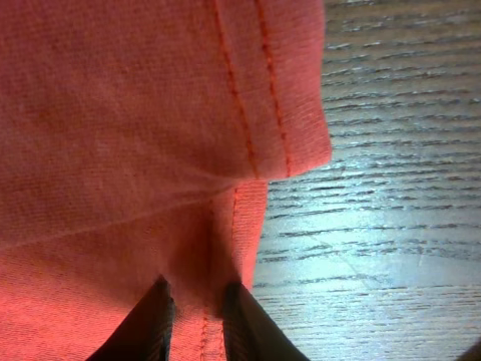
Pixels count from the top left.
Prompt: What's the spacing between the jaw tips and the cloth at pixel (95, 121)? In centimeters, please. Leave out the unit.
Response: 6

